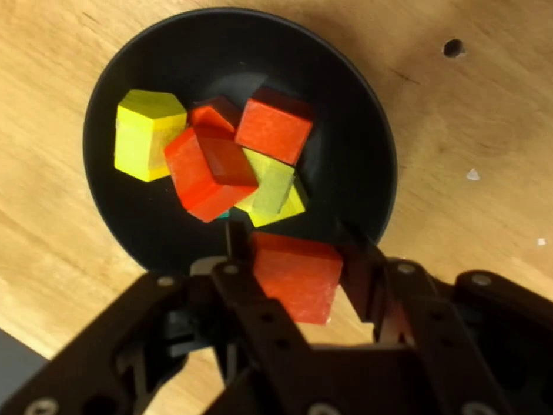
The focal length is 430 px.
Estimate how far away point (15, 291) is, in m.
0.423
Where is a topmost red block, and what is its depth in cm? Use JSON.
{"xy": [210, 174], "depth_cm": 21.9}
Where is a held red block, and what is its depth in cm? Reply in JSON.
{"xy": [298, 279], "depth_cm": 15.7}
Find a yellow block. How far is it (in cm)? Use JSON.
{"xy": [148, 136], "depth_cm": 23.2}
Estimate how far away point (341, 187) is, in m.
0.265
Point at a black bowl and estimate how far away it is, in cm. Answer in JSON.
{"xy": [359, 147], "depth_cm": 23.5}
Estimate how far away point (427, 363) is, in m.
0.080
